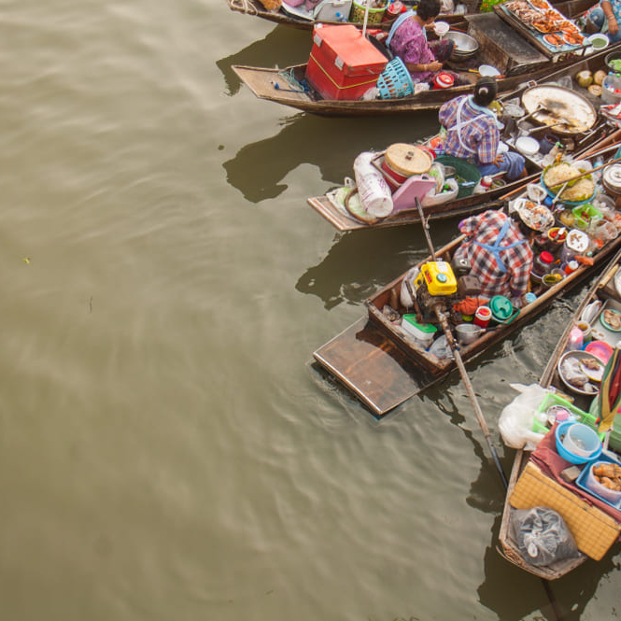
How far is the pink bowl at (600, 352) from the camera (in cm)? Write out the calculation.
Opposite edges: (587, 343), (609, 359)
Physical size: about 30.3 cm
Apparent size = sqrt((609 - 587)^2 + (359 - 343)^2) = 27 px
Focal length: about 630 px
Distance from the camera = focal length * physical size / apparent size = 630 * 30.3 / 27 = 707.0 cm
